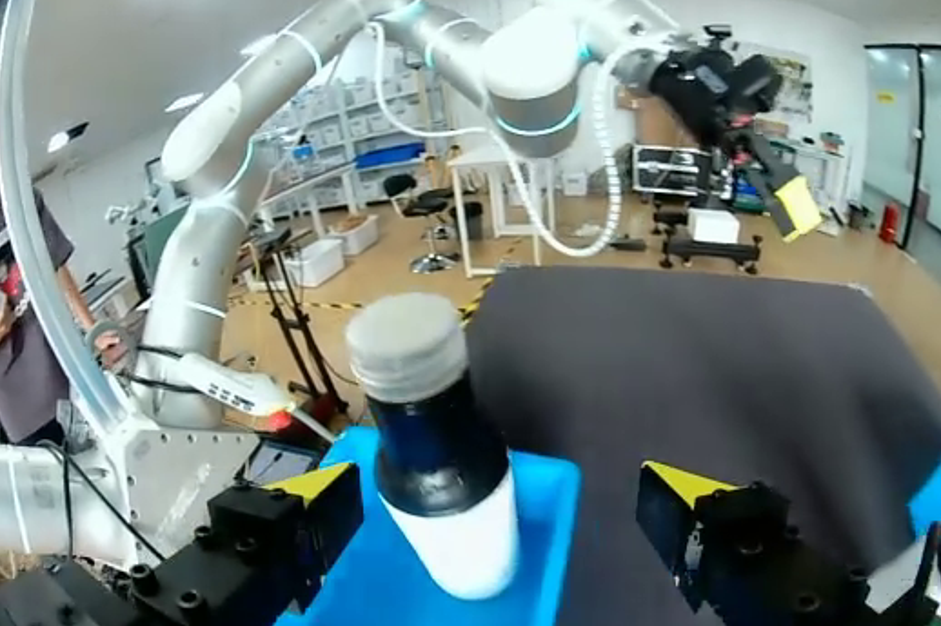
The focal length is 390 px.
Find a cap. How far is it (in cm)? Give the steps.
Position in the image: (406, 338)
Edge pixels: (351, 358), (464, 337)
Size in pixels = √((464 - 351)² + (358 - 337)²) = 115 px
Physical size ≈ 3.7 cm
Depth = focal length · physical size / size in pixels = 390 · 3.7 / 115 = 12.5 cm
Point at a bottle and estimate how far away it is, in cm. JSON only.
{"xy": [442, 459], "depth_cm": 13.3}
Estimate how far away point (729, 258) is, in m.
2.110
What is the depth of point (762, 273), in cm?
212.5
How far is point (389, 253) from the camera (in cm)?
279.2
